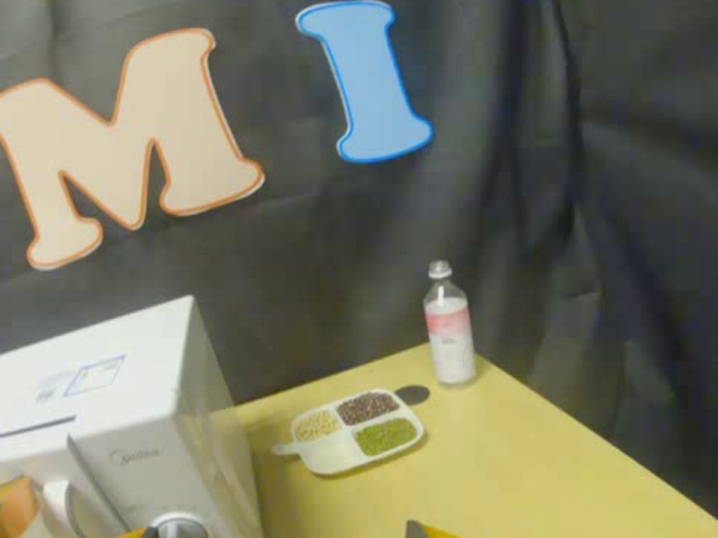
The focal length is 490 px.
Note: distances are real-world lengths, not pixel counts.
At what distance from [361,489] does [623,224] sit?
69.7 cm

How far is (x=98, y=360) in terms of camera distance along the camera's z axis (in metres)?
0.376

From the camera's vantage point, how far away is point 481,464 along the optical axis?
0.477m

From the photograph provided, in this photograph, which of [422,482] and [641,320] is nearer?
[422,482]

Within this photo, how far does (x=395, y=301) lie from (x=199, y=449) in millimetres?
503

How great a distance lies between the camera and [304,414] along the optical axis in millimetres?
642

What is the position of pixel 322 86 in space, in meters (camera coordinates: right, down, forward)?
(-0.042, -0.308, 0.655)

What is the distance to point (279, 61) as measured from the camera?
2.060 feet

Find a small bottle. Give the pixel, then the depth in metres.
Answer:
[448, 326], 0.626 metres

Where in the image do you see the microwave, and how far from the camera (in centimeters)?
(155, 446), 26.9 centimeters

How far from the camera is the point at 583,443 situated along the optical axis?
0.463 meters

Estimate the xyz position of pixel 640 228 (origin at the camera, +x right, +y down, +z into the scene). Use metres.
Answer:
(0.519, -0.103, 0.757)

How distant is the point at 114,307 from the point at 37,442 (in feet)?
1.343

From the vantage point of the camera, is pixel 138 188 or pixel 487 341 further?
pixel 487 341

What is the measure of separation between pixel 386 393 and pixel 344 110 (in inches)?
18.55

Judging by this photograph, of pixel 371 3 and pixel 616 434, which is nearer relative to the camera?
pixel 371 3

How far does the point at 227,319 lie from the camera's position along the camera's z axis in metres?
0.680

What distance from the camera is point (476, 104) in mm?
731

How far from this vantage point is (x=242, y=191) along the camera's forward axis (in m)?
0.649
